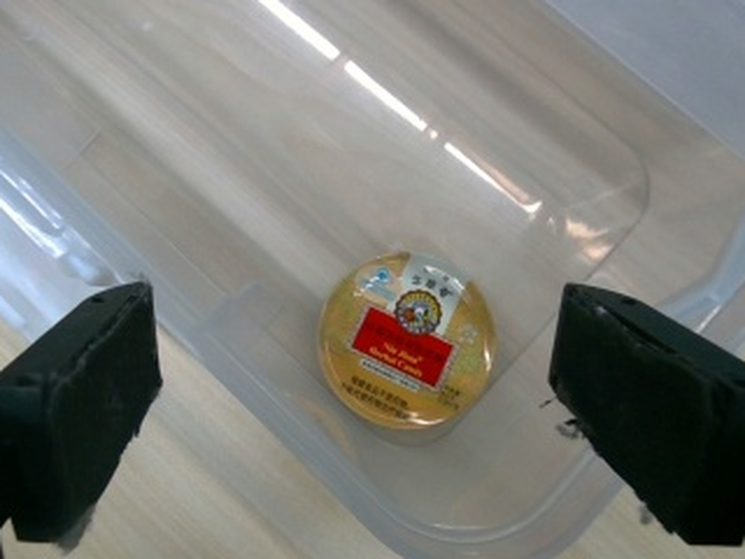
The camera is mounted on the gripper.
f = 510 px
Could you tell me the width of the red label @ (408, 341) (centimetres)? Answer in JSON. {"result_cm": 1.5}
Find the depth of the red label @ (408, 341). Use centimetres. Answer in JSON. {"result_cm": 19.5}
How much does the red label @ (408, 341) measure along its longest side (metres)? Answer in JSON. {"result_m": 0.035}
